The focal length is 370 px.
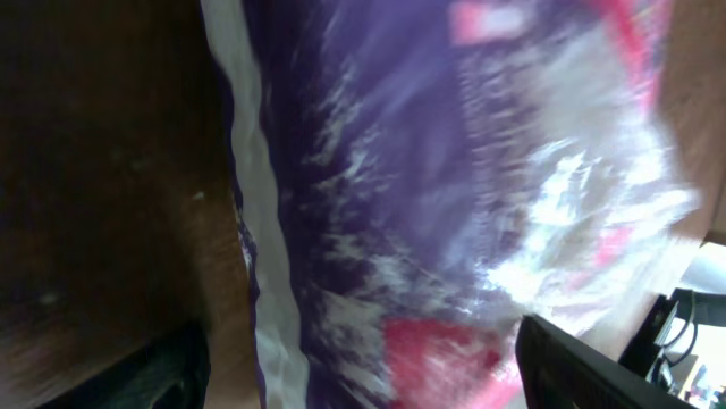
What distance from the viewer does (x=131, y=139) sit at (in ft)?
0.26

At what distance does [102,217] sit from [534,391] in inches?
4.17

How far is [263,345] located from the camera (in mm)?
111

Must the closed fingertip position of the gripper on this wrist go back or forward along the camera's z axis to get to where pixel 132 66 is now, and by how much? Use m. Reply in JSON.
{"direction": "back", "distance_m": 0.018}

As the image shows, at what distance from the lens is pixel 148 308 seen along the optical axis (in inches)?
3.60

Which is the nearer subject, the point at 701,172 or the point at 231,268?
the point at 231,268

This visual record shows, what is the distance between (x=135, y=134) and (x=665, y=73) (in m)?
0.40

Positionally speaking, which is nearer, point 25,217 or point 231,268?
point 25,217

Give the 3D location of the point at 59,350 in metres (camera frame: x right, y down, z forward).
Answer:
(-0.068, 0.032, 0.082)

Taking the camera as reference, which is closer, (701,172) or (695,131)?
(695,131)

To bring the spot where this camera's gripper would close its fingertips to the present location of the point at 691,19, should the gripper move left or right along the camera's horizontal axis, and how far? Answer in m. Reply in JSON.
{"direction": "right", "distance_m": 0.288}

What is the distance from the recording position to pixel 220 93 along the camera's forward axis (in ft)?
0.29

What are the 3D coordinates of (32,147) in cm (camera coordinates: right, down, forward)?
(-6.4, -1.1, 7.1)

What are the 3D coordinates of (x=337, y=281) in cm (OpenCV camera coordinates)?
(-0.6, 1.7, 8.4)

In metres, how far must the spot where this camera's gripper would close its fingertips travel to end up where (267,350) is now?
0.03

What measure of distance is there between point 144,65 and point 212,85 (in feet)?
0.05

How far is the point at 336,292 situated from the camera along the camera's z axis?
8.5 centimetres

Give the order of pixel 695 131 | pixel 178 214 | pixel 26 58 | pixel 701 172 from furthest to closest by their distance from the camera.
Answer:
pixel 701 172 → pixel 695 131 → pixel 178 214 → pixel 26 58

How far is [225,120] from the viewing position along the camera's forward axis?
0.09 meters

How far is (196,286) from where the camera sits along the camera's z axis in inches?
3.86

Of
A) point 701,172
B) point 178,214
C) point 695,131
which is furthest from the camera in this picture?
point 701,172

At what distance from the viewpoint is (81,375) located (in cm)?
8.6

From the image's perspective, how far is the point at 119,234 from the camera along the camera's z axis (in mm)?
84

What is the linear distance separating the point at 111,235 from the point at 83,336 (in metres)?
0.03

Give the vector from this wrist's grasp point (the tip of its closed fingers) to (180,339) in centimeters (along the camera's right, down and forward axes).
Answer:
(-4.0, -0.4, -1.3)

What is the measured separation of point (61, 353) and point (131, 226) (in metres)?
0.03
